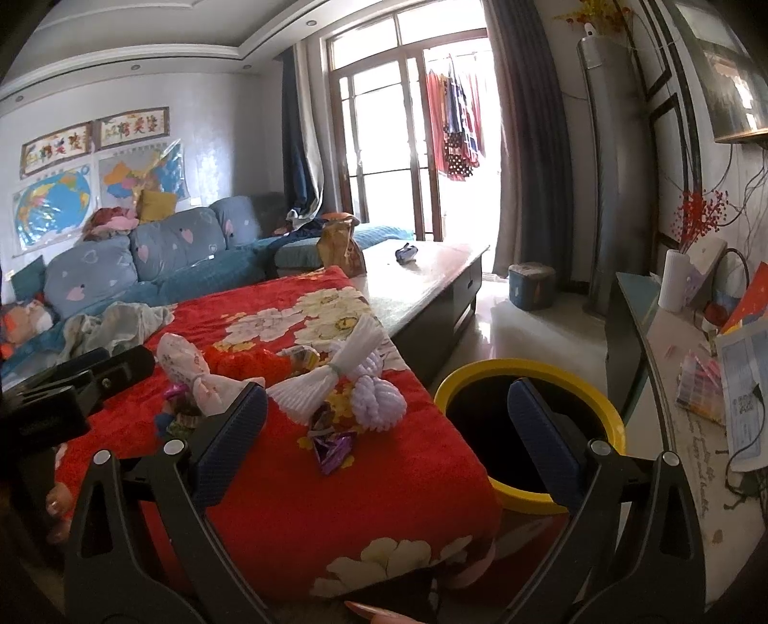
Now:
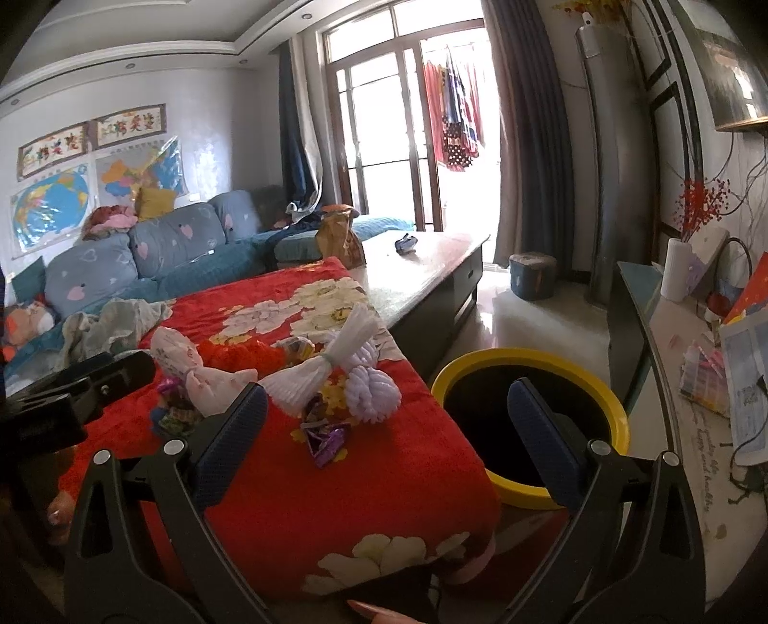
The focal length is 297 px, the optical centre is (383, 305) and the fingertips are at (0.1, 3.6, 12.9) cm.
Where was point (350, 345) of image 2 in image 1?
[357, 355]
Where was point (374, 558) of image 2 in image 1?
[380, 561]
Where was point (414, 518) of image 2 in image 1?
[417, 523]
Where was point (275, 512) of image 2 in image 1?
[284, 516]
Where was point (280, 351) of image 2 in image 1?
[286, 359]
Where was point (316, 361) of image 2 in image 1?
[323, 371]
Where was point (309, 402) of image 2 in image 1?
[316, 411]
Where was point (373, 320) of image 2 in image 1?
[379, 331]
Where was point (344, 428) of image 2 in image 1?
[351, 436]
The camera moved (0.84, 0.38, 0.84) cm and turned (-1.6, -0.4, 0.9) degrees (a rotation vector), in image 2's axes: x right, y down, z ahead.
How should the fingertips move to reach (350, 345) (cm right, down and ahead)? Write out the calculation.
Match in image 1: (357, 355)
Lens distortion: too large to triangulate
Depth by eye ~ 30.4 cm
Right of the camera = (x - centre x) * depth / focal length = (350 - 383) * 30.4 / 297 = -3.4 cm
Down from the camera = (y - centre y) * depth / focal length = (345 - 305) * 30.4 / 297 = 4.1 cm
From the fingertips = (right, down, depth) - fingertips = (-3.4, 4.1, 30.4) - (0.1, 3.6, 12.9) = (-3.5, 0.5, 17.5) cm
Is that point where the fingertips would close? no
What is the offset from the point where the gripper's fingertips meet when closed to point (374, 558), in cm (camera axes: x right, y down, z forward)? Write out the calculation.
Match in image 1: (380, 561)
Lens distortion: too large to triangulate
Depth by eye ~ 14.5 cm
Right of the camera ~ -0.6 cm
Down from the camera ~ 16.9 cm
From the fingertips = (right, down, depth) - fingertips = (-0.6, 16.9, 14.5) - (0.1, 3.6, 12.9) = (-0.7, 13.3, 1.6) cm
Is that point where the fingertips would close? no
